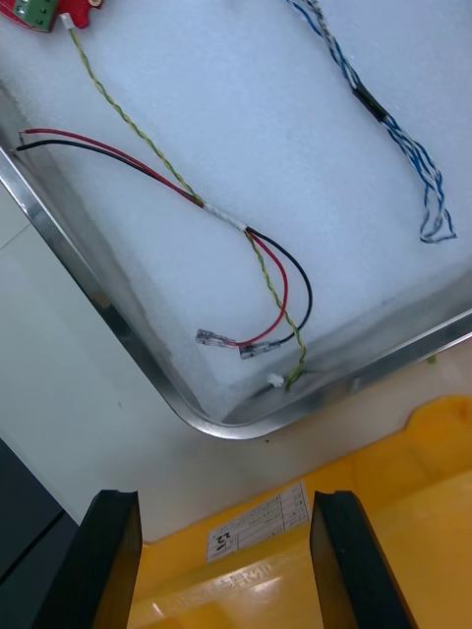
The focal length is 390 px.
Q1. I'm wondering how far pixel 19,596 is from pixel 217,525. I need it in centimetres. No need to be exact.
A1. 21

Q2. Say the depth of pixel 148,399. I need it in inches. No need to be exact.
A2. 10

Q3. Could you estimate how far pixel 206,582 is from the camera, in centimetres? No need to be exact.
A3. 20

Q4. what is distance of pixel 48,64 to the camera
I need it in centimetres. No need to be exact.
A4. 19

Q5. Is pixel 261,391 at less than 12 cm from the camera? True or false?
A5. False

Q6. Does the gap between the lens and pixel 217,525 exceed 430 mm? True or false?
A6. False

